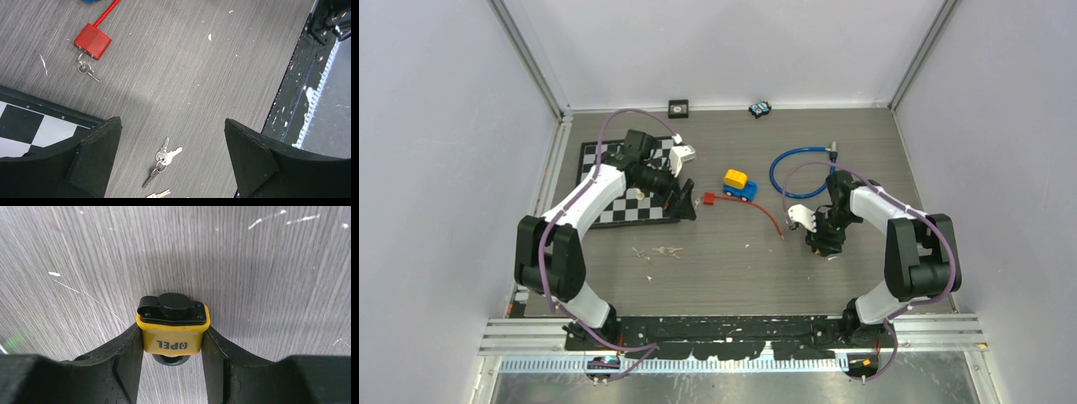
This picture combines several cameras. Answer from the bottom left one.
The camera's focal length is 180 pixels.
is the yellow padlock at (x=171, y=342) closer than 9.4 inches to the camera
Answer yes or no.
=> Yes
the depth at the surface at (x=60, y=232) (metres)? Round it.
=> 0.12 metres
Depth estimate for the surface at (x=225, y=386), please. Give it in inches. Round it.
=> 3 inches
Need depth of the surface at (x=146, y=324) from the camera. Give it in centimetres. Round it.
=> 12 centimetres
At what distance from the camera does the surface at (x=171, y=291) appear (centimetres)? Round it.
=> 14 centimetres
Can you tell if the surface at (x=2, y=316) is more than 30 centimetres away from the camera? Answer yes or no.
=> No
